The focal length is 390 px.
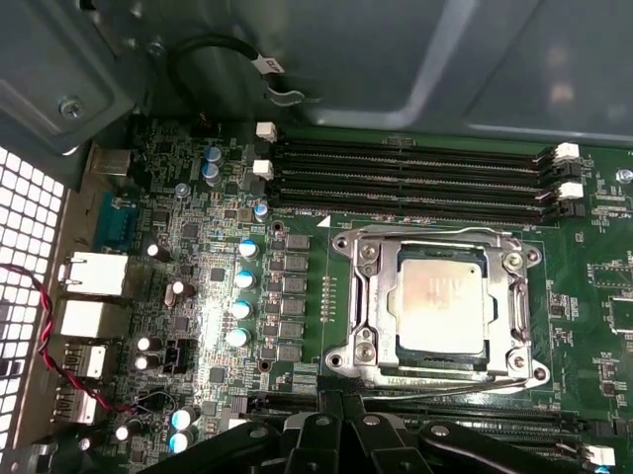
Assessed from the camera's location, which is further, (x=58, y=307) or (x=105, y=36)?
(x=58, y=307)

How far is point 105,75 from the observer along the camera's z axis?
0.136 metres

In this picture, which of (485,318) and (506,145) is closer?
(485,318)

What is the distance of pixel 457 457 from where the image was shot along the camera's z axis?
0.097 metres

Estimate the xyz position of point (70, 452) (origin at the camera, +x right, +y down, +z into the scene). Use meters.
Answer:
(-0.102, 0.088, 0.161)

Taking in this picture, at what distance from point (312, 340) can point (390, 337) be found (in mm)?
36

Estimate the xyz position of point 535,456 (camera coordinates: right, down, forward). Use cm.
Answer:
(5.2, 5.1, 9.1)

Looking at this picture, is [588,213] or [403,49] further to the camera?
[588,213]

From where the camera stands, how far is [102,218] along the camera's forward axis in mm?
181

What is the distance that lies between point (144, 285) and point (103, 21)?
0.360 feet

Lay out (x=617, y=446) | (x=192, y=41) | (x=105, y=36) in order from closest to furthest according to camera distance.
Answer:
(x=105, y=36), (x=192, y=41), (x=617, y=446)

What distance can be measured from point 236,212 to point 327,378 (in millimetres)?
91

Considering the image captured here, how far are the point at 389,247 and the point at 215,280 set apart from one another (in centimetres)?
8.5

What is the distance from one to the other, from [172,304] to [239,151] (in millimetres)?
84

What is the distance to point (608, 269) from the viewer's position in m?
0.192

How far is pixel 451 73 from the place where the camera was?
0.164m

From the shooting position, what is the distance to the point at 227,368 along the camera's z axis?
0.585 feet

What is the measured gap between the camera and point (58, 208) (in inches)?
6.11

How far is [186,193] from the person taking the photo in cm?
19.6

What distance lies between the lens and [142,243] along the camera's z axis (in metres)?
0.191

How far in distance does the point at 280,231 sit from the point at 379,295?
5.7 centimetres

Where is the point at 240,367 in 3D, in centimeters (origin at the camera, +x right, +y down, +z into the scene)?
(-3.5, 5.7, 17.8)

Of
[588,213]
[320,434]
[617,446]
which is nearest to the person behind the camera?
[320,434]
